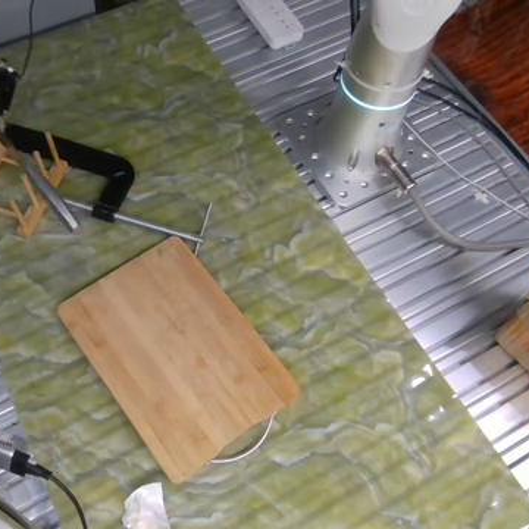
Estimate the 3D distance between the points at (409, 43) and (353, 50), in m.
0.099
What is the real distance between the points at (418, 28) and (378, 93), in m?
0.136
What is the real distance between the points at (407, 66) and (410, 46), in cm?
4.3
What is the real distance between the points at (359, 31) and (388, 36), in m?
0.064
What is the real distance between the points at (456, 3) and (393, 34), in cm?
9.1
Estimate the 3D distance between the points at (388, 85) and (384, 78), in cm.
1.7
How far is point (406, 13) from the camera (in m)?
0.911
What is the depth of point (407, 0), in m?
0.892
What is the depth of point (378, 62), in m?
1.003
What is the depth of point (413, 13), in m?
0.909
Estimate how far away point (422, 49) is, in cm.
97.7
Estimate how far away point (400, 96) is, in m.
1.064
